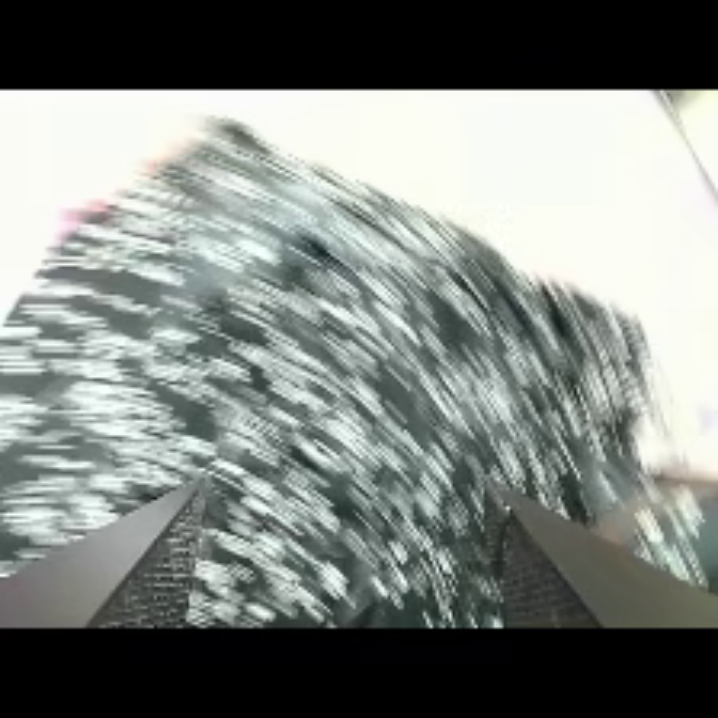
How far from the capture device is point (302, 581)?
1.257ft

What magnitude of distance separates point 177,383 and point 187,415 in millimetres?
17

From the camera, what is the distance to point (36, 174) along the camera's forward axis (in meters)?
0.409

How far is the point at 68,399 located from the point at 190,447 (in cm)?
6.1

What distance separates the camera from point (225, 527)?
0.370 m

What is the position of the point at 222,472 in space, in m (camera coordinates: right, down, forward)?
(-0.055, 0.049, 0.378)

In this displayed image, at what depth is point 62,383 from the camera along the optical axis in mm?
345

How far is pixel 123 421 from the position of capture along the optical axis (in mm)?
354

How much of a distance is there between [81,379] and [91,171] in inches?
5.55

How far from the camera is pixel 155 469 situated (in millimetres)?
354

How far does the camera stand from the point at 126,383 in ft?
1.193

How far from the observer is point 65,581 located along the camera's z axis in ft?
0.373

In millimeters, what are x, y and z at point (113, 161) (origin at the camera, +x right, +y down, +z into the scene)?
(-127, -121, 441)

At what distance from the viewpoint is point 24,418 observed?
327 millimetres

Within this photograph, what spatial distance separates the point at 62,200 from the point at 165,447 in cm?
14.9

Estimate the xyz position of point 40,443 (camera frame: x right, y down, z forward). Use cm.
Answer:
(-12.6, 3.1, 32.8)
